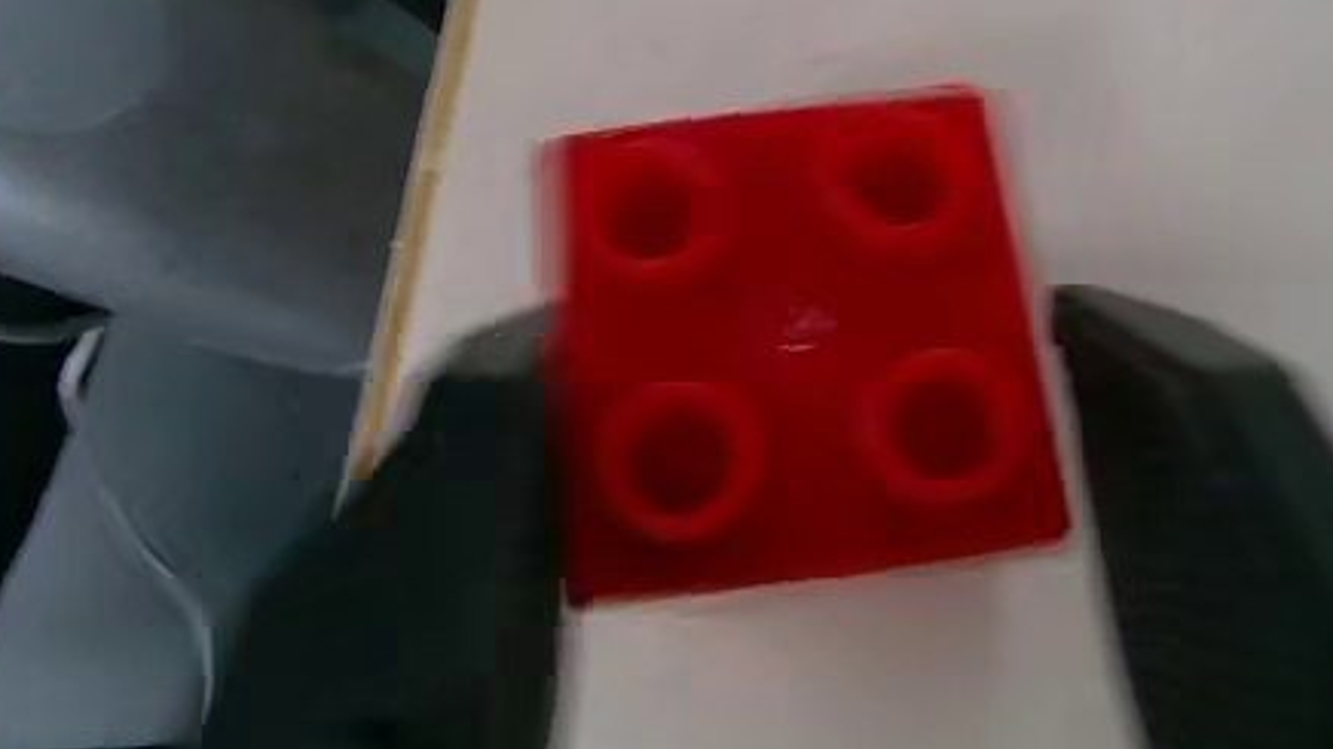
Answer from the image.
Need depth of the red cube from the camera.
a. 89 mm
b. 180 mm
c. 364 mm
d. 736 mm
a. 89 mm
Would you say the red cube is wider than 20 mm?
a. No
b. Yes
b. Yes
